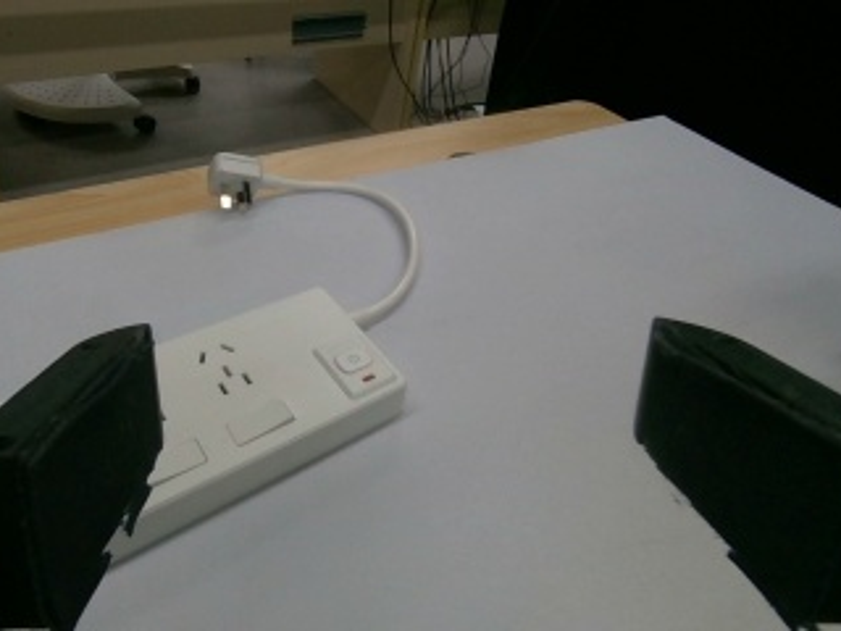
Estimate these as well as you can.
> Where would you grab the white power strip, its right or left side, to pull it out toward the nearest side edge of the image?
left
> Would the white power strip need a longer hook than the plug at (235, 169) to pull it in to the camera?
no
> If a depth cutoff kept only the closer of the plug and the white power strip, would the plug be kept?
no
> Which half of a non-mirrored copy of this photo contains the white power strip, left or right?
left
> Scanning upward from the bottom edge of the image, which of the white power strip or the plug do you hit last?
the plug
